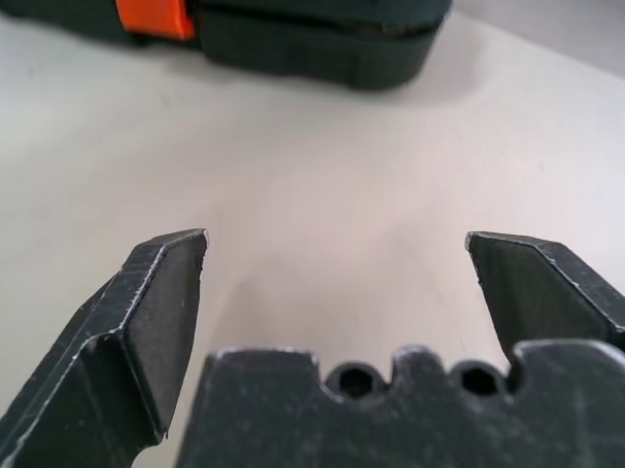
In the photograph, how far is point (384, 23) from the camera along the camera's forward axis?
165 mm

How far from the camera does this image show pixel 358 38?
16.9 centimetres

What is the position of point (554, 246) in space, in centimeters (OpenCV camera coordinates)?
(4.6, 0.2, 7.7)

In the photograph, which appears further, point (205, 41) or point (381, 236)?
point (205, 41)

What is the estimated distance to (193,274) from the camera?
91 millimetres

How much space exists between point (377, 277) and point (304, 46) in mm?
108

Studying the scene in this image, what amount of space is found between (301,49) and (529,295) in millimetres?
142

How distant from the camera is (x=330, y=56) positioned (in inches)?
6.93

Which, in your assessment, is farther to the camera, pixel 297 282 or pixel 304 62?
pixel 304 62

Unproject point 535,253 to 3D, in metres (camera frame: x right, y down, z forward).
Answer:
(0.042, 0.004, 0.076)

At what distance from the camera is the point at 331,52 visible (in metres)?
0.17

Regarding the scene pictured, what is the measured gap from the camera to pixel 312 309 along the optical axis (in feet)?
0.39

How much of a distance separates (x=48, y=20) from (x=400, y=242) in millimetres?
194

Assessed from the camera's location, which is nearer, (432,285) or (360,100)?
(432,285)

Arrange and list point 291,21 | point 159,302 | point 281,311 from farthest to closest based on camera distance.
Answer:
point 291,21, point 281,311, point 159,302

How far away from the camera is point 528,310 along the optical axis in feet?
0.26

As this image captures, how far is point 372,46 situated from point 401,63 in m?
0.02

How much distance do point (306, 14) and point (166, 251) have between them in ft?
0.43

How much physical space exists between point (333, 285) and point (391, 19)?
0.11m

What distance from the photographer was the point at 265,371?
5.2cm

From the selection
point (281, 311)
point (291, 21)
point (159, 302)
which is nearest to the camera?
point (159, 302)

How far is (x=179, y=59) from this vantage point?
0.633ft

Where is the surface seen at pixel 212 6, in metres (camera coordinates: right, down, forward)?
(-0.042, -0.096, 0.169)
